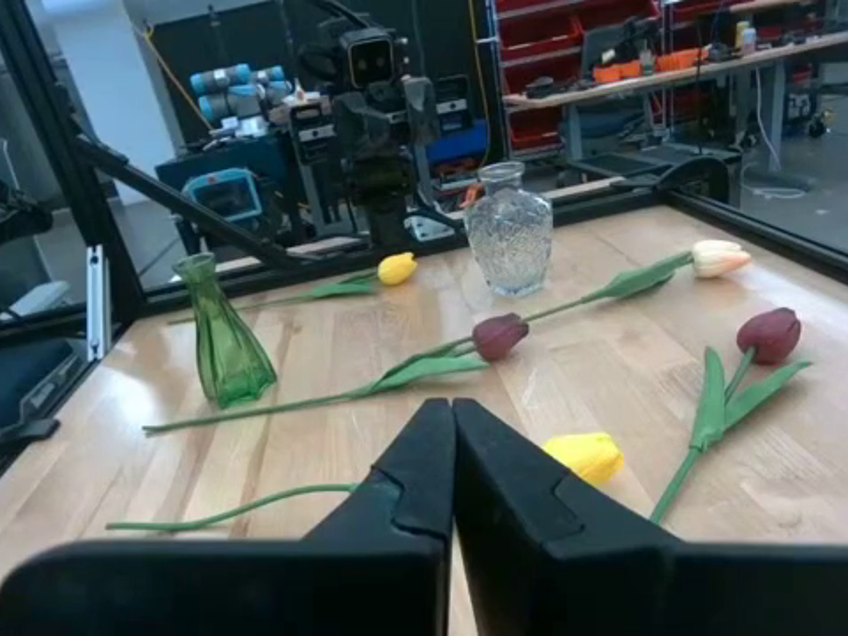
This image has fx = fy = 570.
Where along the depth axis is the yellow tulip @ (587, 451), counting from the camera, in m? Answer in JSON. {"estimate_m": 0.307}
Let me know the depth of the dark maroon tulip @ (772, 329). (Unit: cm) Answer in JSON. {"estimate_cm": 38.8}
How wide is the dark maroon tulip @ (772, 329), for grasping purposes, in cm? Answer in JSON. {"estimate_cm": 3.9}
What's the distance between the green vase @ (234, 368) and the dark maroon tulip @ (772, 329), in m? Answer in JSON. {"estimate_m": 0.417}
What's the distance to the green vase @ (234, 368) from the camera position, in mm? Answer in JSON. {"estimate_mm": 498}
